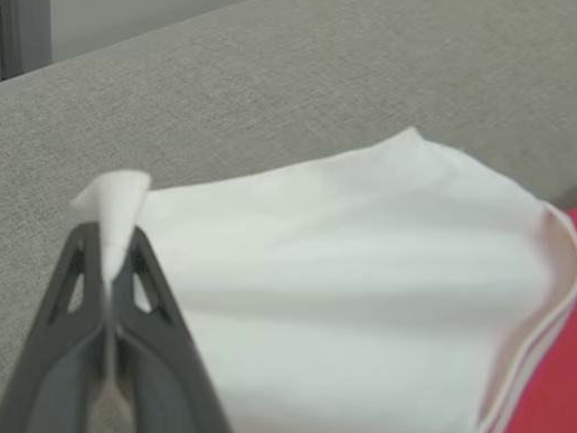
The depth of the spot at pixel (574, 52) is 16.4 inches.
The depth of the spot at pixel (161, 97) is 10.7 inches.
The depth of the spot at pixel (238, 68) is 12.0 inches.
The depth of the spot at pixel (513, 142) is 12.9 inches.
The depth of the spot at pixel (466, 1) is 16.7 inches.
